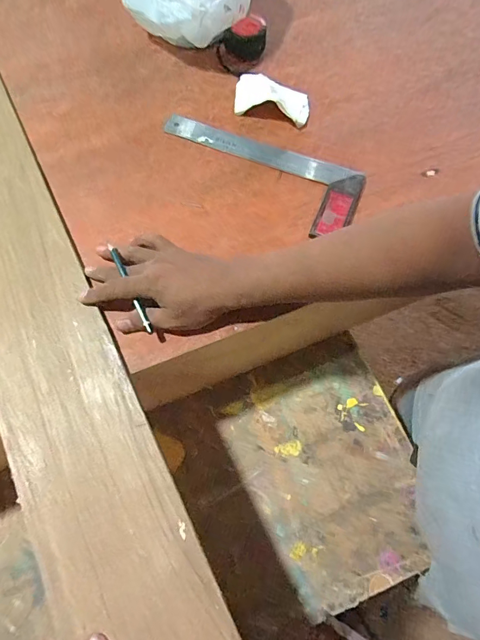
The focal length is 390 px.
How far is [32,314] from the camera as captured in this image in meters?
0.463

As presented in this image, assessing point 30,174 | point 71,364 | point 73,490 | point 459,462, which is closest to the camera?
point 459,462

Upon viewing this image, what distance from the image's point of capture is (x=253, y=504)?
1.903 feet

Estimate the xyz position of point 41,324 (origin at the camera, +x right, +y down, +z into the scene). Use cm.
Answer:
(-23.3, 0.5, 45.9)

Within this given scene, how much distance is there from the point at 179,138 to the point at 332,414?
0.487 meters

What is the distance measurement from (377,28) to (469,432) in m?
0.686

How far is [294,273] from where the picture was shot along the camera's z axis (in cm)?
41.1

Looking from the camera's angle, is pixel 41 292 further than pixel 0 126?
No

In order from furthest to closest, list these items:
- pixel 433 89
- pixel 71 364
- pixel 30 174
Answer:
1. pixel 433 89
2. pixel 30 174
3. pixel 71 364

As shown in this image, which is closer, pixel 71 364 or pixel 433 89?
pixel 71 364

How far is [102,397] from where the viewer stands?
1.408 ft

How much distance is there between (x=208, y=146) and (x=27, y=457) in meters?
0.465

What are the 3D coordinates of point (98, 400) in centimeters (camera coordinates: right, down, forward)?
(-15.5, 8.8, 42.7)

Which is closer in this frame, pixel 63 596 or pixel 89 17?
pixel 63 596

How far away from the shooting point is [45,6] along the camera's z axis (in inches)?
28.05

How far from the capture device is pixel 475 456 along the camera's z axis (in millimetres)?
321

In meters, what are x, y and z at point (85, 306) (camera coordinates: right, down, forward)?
(-0.184, -0.017, 0.467)

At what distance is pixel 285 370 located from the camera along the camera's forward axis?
655mm

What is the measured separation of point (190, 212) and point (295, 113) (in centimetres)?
22.9

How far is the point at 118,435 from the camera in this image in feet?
1.356

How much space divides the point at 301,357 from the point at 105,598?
0.424 metres

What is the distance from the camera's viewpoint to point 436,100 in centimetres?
61.0

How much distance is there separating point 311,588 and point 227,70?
794 millimetres
